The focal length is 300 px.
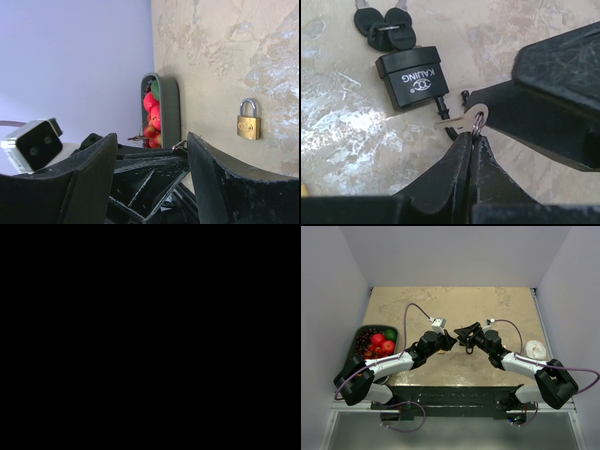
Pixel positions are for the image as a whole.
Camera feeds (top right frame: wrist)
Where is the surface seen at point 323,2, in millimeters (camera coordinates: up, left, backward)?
(99, 113, -280)

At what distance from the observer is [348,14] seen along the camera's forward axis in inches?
11.29

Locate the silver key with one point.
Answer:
(452,123)

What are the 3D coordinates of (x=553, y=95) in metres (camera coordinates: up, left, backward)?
(0.005, -0.031, -0.088)

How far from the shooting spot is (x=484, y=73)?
340 millimetres

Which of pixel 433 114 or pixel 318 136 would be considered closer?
pixel 318 136

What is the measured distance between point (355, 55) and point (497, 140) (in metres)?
0.166

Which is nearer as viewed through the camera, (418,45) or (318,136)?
(318,136)

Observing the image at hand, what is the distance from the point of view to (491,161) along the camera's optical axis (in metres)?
0.109

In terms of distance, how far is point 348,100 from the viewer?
0.270 m

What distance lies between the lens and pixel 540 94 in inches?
3.53

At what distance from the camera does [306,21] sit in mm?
269

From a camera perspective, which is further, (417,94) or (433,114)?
(433,114)

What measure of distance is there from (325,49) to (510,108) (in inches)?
7.42

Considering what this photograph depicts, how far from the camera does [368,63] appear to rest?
284mm

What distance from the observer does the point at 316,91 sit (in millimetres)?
260

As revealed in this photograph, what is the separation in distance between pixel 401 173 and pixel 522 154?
0.138 m

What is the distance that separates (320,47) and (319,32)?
1.4 cm
